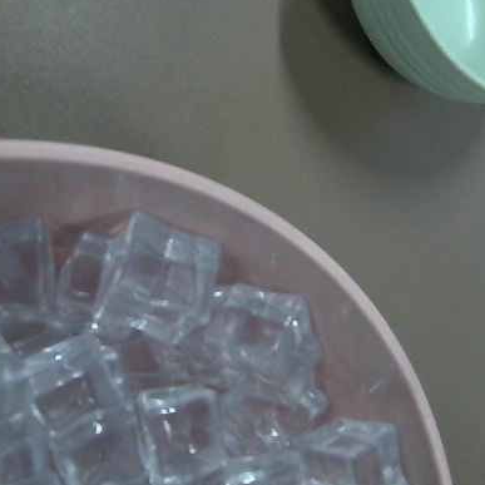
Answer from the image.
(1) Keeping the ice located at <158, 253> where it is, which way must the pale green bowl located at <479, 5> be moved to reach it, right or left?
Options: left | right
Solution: left
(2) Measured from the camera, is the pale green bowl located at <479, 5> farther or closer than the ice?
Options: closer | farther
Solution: farther
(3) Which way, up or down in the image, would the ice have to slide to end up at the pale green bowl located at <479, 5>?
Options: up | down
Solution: up
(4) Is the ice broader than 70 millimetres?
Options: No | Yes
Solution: No
